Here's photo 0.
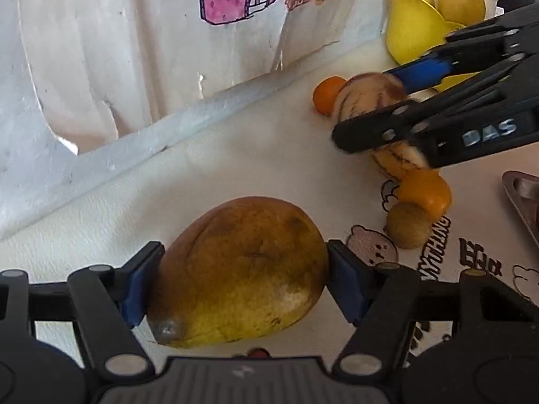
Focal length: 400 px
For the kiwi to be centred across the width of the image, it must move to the left.
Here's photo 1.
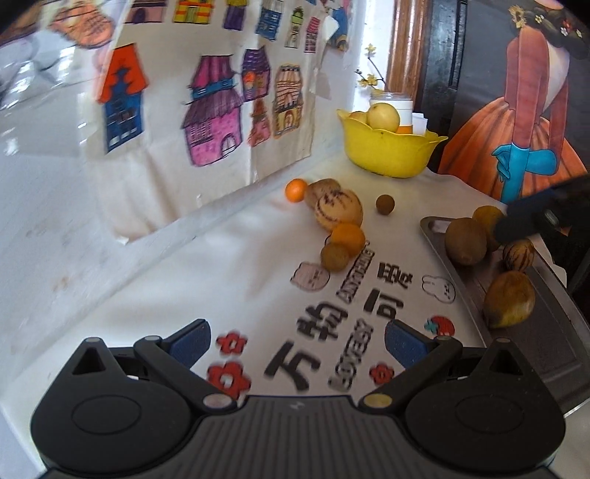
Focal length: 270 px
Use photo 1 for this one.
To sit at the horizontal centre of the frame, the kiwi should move left.
